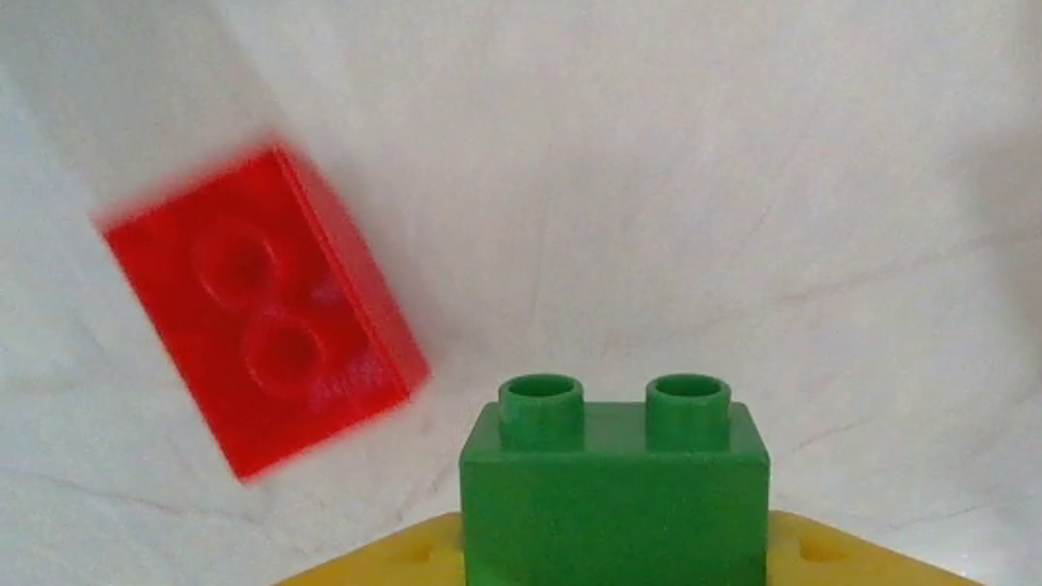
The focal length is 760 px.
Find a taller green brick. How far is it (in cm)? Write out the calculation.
Position in the image: (614, 519)
Edge pixels: (466, 553), (765, 553)
Size in the image = 765 - 466 = 299 px
Physical size ≈ 3.0 cm
Depth = focal length * physical size / size in the image = 760 * 3.0 / 299 = 7.6 cm
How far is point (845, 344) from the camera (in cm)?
14.7
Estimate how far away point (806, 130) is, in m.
0.14
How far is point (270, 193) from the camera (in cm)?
11.9
